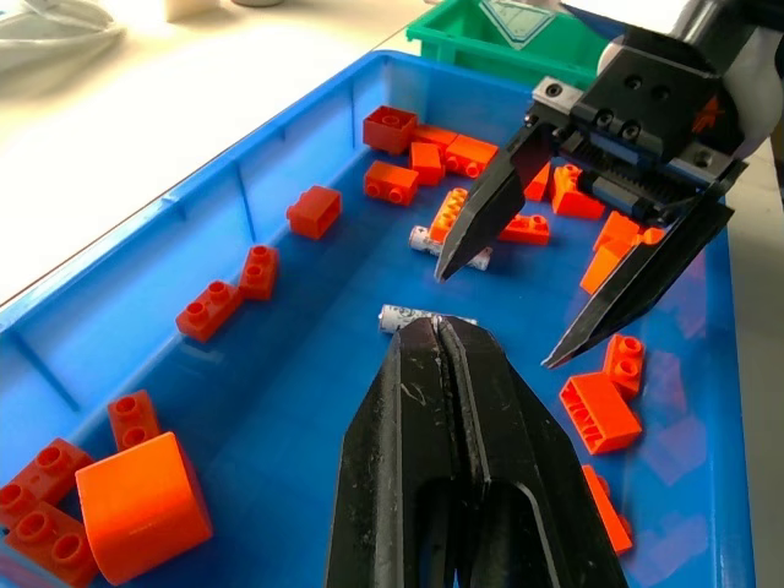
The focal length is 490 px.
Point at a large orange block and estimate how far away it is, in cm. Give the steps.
Position in the image: (143, 491)
Edge pixels: (116, 453), (163, 561)
Size in the image = √((163 − 116)² + (561 − 453)²) = 118 px
True size ≈ 4.0 cm
Depth = focal length × true size ÷ size in the image = 490 × 4.0 ÷ 118 = 16.6 cm
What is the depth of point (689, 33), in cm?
12.8
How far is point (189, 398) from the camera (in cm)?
21.5
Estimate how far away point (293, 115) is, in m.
0.28
